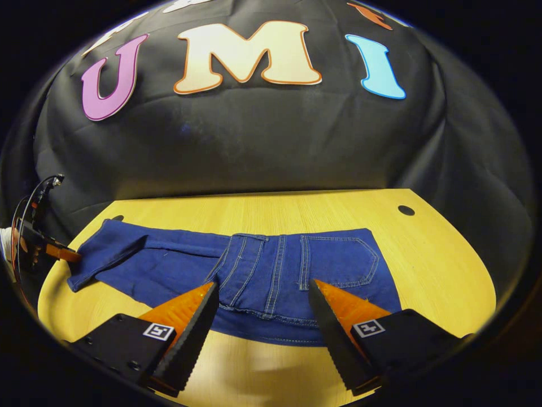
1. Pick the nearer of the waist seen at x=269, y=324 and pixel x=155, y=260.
the waist seen at x=269, y=324
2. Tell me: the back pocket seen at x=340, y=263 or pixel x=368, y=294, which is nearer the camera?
pixel x=368, y=294
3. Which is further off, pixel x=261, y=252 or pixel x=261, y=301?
pixel x=261, y=252
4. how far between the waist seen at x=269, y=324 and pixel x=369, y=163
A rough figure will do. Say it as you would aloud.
fifty-two centimetres
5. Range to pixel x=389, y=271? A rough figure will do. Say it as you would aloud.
twenty-two centimetres
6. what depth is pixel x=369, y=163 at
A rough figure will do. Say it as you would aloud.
forty-seven centimetres
